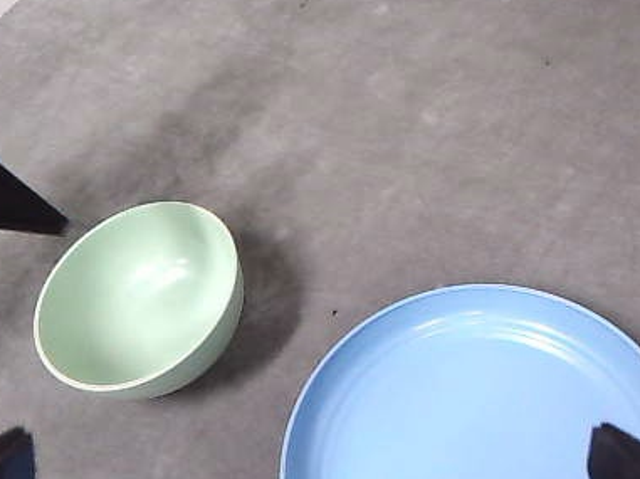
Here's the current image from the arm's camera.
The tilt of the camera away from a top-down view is 41°.
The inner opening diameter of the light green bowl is 0.13 m.
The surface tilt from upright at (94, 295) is 39°.
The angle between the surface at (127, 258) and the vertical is 34°.
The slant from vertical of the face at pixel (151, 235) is 29°.
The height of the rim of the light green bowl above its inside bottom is 0.05 m.
